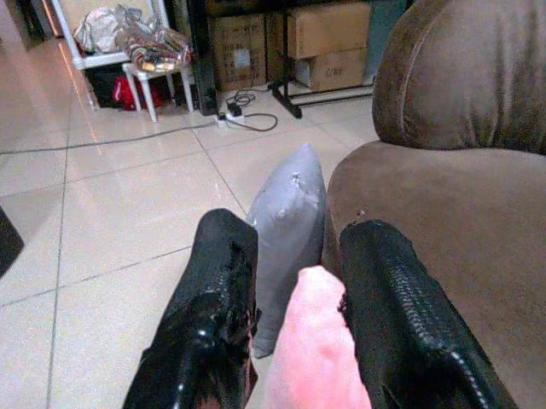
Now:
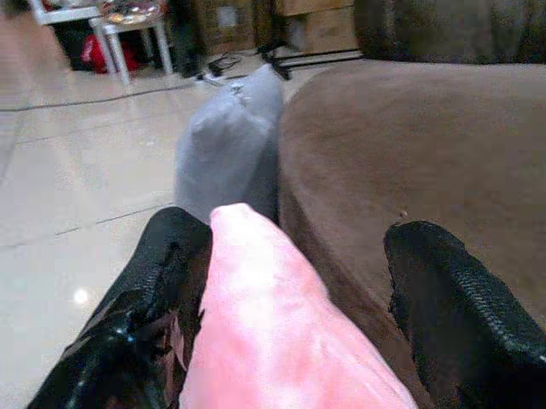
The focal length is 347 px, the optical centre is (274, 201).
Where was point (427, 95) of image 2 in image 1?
[433, 196]
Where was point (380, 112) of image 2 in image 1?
[402, 208]
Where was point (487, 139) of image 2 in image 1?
[471, 236]
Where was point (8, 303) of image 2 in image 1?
[94, 329]
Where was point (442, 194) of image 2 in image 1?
[445, 275]
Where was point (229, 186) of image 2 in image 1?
[293, 249]
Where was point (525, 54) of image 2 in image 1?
[500, 142]
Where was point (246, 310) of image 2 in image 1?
[337, 345]
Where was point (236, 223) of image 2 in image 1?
[316, 286]
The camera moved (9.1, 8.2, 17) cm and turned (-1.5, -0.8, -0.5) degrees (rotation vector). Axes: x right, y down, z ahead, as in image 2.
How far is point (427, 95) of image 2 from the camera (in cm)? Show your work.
Same point in image 1: (433, 196)
Lens distortion: small
With the camera's turn undone = (433, 196) rotated by (1.5, 0.8, 0.5) degrees = (439, 188)
Parallax in y = 188 − 95 = 93 px
Pixels from centre = 188 − 201 = -13 px
Depth = (focal length × move down − pixels from centre × move ahead) / parallax = (347 × 8.2 − (-13) × 17) / 93 = (2845.4 − (-221)) / 93 = 3066.4 / 93 = 33.0 cm
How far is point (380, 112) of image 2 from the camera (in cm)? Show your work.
Same point in image 1: (402, 208)
Lens distortion: small
With the camera's turn undone = (402, 208) rotated by (1.5, 0.8, 0.5) degrees = (407, 200)
Parallax in y = 200 − 112 = 88 px
Pixels from centre = 200 − 201 = -1 px
Depth = (focal length × move down − pixels from centre × move ahead) / parallax = (347 × 8.2 − (-1) × 17) / 88 = (2845.4 − (-17)) / 88 = 2862.4 / 88 = 32.5 cm
